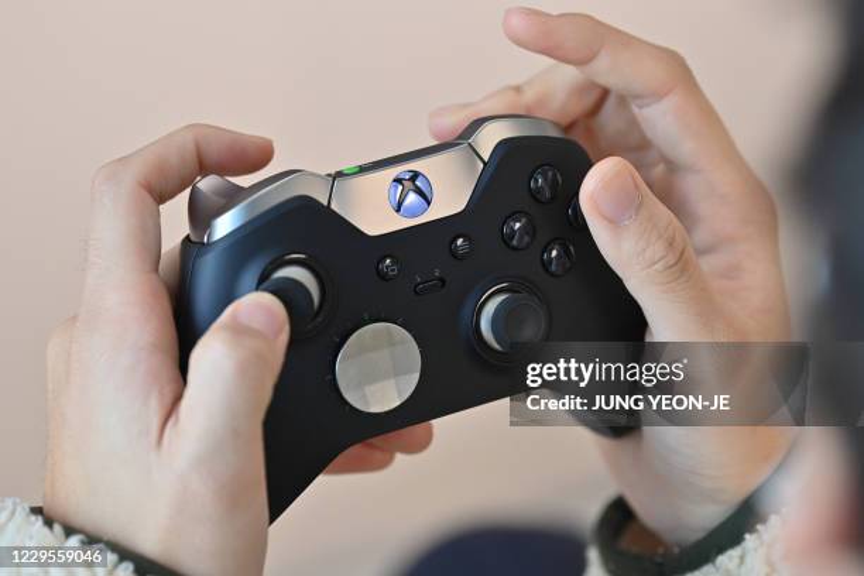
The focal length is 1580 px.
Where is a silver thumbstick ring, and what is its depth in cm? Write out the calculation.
Pixel: (311, 280)
Opposite edges: (283, 256), (329, 316)
Apparent size = √((329 − 283)² + (316 − 256)²) = 76 px
Physical size ≈ 2.3 cm
Depth = focal length × physical size ÷ apparent size = 1580 × 2.3 ÷ 76 = 47.8 cm
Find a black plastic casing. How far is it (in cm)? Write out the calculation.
Pixel: (428, 315)
Opposite edges: (182, 362), (593, 243)
Apparent size = √((593 − 182)² + (362 − 243)²) = 428 px
Physical size ≈ 13.2 cm
Depth = focal length × physical size ÷ apparent size = 1580 × 13.2 ÷ 428 = 48.7 cm
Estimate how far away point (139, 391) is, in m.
0.454
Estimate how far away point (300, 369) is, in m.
0.474
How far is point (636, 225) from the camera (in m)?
0.487
